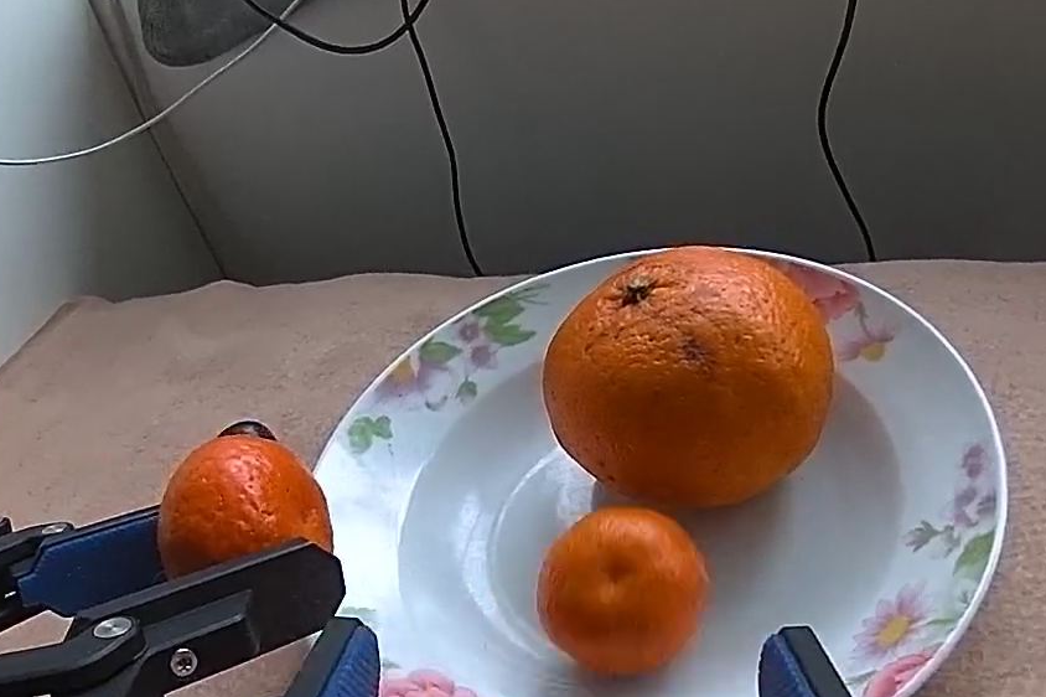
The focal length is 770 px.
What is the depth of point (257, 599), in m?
0.129
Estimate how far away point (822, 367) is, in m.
0.173
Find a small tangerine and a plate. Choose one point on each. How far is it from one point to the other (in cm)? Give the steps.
Small tangerine: at (621, 590), depth ~ 15.3 cm
Plate: at (943, 553), depth ~ 14.8 cm
Gap across the image ~ 7.0 cm
Depth gap = 15.3 - 14.8 = 0.5 cm
Straight-line distance = sqrt(gap across the image**2 + depth gap**2) = sqrt(7.0**2 + 0.5**2) = 7.0 cm
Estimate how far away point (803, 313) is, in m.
0.175
